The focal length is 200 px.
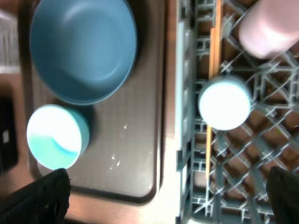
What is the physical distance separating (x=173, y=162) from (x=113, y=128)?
13.3cm

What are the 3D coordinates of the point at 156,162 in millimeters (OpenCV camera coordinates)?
(13, 94, 376)

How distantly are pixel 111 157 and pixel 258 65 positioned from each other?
309 millimetres

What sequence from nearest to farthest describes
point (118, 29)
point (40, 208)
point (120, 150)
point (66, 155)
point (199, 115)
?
point (40, 208) < point (199, 115) < point (118, 29) < point (120, 150) < point (66, 155)

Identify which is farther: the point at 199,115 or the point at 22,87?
the point at 22,87

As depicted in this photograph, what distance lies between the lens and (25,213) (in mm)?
70

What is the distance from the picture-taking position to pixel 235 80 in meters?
0.245

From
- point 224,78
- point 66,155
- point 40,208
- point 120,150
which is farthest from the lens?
point 66,155

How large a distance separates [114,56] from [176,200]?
261 mm

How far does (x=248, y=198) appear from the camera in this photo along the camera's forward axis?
0.317 m

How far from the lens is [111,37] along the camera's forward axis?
369mm

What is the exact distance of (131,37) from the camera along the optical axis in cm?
34.2

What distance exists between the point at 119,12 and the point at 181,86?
0.194 meters

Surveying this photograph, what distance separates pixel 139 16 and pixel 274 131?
29.4 centimetres

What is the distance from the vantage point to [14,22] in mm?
413

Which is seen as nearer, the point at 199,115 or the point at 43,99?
the point at 199,115

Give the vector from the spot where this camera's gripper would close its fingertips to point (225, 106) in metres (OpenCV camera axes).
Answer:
(0.080, -0.040, 0.129)

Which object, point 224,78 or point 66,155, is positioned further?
point 66,155

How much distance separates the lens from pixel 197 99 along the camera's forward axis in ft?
1.083

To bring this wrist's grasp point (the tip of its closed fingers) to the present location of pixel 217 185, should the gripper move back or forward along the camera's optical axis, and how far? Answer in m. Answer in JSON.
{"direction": "forward", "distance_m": 0.180}

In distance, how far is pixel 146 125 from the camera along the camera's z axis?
0.373m

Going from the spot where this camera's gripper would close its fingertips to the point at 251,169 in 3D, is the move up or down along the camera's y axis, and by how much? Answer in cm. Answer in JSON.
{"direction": "down", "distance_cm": 5.6}

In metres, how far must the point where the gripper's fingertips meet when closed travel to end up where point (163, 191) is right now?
0.312

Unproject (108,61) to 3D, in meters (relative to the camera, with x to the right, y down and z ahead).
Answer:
(-0.074, -0.092, 0.378)

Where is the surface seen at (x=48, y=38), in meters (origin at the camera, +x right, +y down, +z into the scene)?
(-0.188, -0.136, 0.386)

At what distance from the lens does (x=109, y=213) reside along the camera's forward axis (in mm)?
430

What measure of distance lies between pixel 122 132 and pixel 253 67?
25.3cm
